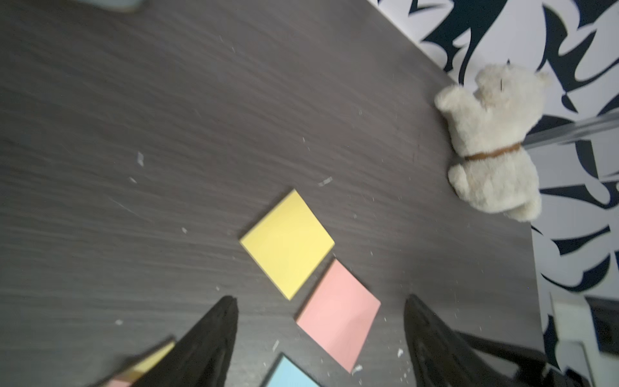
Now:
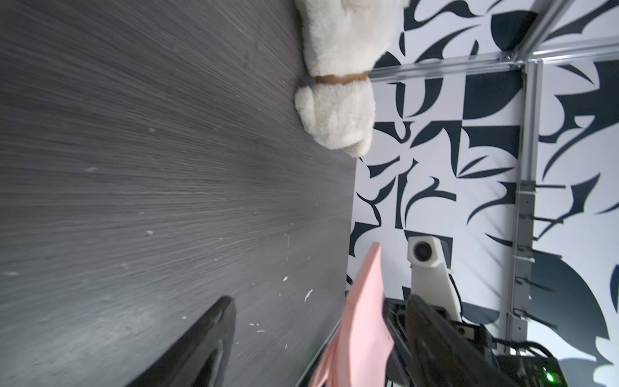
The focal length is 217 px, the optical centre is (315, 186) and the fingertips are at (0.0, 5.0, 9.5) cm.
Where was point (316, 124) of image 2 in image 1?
[470, 192]
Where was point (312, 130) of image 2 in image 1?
[467, 197]
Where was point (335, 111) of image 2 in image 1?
[489, 179]
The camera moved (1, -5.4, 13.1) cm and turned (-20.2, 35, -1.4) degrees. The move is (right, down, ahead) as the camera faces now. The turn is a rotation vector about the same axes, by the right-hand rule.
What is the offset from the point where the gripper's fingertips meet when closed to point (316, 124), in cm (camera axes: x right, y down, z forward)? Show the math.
In image 1: (470, 192)
Lens distortion: small
With the camera's turn undone = (470, 192) rotated by (20.2, -35, 1.4) degrees = (320, 119)
Parallax in y = 119 - 124 = -5 px, too small to triangulate
Estimated depth ≈ 32.2 cm
Right of the camera ≈ 0.2 cm
Down from the camera ≈ -8.6 cm
From the fingertips = (right, down, depth) - fingertips = (0.2, -8.6, 32.2) - (0.0, 5.0, 9.5) = (0.2, -13.6, 22.7) cm
Between the fingers? no
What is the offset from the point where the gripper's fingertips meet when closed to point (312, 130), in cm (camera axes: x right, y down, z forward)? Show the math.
In image 1: (467, 197)
Lens distortion: small
With the camera's turn undone = (467, 197) rotated by (20.2, -35, 1.4) degrees = (317, 123)
Parallax in y = 123 - 130 = -7 px, too small to triangulate
Estimated depth ≈ 33.2 cm
Right of the camera ≈ -0.4 cm
Down from the camera ≈ -8.0 cm
From the fingertips = (right, down, depth) - fingertips = (-0.4, -8.0, 33.2) - (0.0, 5.0, 9.5) = (-0.4, -13.0, 23.7) cm
Between the fingers? no
